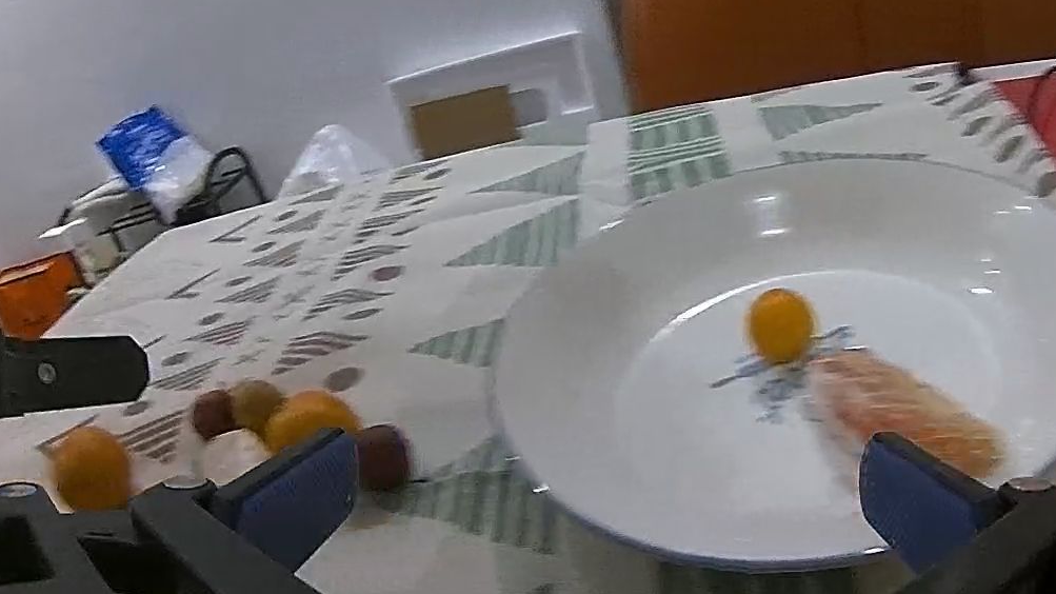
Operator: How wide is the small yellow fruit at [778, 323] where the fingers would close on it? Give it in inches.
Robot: roughly 1.0 inches
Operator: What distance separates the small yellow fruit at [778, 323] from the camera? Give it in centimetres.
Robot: roughly 27.1 centimetres
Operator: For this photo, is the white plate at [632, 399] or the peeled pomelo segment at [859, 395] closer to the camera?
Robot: the peeled pomelo segment
